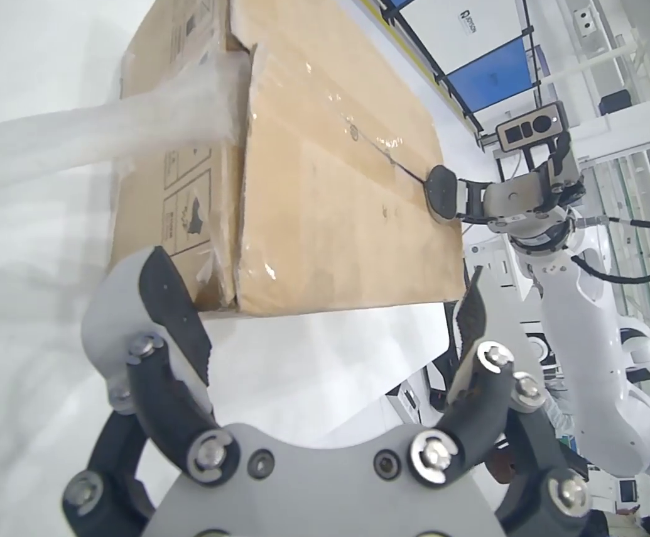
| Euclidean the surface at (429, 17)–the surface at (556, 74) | 345cm |
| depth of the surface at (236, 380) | 29cm |
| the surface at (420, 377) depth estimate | 180cm |
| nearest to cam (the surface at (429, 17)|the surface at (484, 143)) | The surface at (429, 17) |
